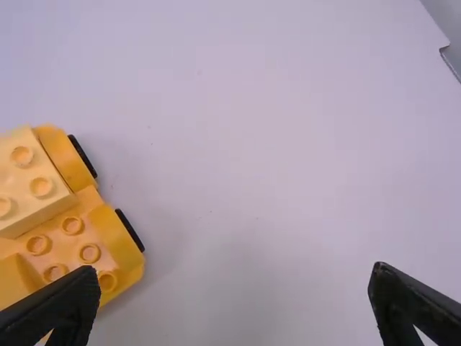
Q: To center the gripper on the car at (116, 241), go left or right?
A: left
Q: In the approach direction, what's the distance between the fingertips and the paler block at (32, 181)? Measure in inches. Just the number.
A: 1.3
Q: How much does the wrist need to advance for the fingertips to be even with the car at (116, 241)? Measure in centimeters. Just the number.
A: 3.2
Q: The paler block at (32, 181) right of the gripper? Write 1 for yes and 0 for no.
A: 0
